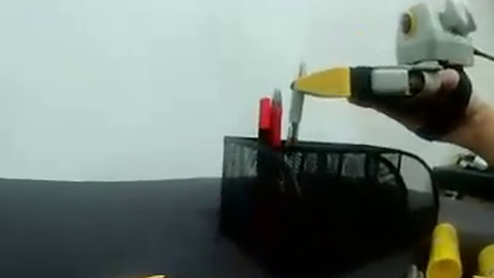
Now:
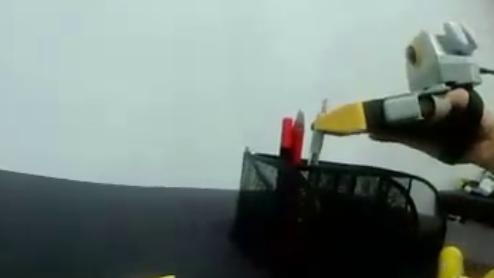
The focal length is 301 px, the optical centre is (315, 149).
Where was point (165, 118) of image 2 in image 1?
[150, 110]
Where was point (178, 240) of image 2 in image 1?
[167, 232]
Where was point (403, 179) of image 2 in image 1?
[392, 155]
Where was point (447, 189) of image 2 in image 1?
[441, 165]
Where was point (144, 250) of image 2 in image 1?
[133, 245]
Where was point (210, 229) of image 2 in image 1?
[200, 218]
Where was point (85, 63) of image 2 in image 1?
[67, 63]
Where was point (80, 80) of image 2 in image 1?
[63, 81]
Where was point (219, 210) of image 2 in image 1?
[206, 198]
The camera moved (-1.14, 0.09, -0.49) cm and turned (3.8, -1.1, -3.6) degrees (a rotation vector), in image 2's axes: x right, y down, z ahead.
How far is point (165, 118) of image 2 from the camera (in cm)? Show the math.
Same point in image 1: (150, 110)
Lens distortion: too large to triangulate
Depth by eye ≈ 49.9 cm
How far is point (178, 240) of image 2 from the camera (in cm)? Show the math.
Same point in image 1: (167, 232)
Lens distortion: too large to triangulate
Depth by eye ≈ 27.9 cm
